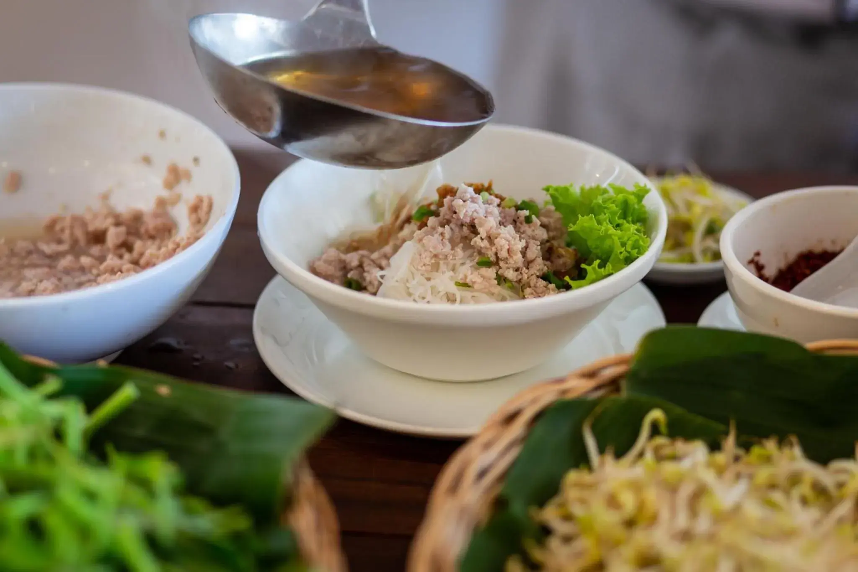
Input: What's the range from the camera to the white saucer plate at (404, 393) in cm? Answer in JSON.
Output: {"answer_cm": 44.8}
Input: Point (516, 151) — depth in cm? Answer in JSON.
Output: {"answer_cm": 53.5}
Input: What distance separates point (759, 369) from the camera in cm? Answer in JSON.
Output: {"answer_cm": 39.0}
Input: Please tell me the depth of point (160, 284) as seen from the camera. I need it in cm. Answer in JSON.
Output: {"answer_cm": 42.0}
Input: Say the depth of the white ceramic bowl at (447, 327). I need it in cm. Answer in JSON.
Output: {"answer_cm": 41.1}
